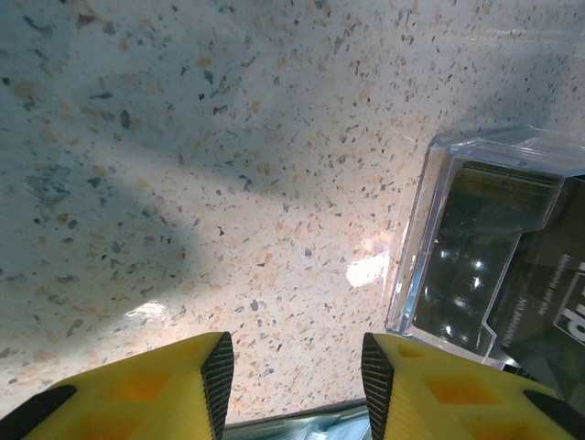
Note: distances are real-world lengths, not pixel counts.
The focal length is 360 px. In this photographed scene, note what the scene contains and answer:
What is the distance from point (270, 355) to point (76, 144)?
0.339 ft

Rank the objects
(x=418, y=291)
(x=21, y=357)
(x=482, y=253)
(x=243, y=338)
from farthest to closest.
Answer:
(x=418, y=291) > (x=482, y=253) > (x=243, y=338) > (x=21, y=357)

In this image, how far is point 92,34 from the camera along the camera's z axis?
6.6cm

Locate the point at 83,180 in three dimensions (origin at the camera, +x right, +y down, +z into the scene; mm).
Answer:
(-44, -8, 75)

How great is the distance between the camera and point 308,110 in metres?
0.10

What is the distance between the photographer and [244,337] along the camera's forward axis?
127 mm

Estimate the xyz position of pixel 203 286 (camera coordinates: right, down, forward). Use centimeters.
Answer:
(-2.6, 2.0, 10.6)

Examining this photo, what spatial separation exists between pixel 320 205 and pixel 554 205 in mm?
87

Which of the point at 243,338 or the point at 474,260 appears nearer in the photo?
the point at 243,338

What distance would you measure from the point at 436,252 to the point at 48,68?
0.520 feet

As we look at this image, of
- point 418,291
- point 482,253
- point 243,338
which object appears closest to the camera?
point 243,338

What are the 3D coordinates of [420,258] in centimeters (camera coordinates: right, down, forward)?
(6.3, 1.9, 17.4)

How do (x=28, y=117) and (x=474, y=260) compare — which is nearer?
(x=28, y=117)

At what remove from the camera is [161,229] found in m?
0.09

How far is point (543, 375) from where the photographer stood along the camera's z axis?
5.65 inches

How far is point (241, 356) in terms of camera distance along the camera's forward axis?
130 mm

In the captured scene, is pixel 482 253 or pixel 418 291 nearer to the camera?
pixel 482 253

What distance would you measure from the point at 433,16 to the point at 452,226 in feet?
0.28

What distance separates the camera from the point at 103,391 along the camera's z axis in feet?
0.20

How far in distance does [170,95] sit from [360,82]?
0.06m

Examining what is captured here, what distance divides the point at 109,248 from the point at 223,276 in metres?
0.04

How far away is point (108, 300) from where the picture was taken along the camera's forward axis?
0.294ft

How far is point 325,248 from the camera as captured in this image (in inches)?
5.29
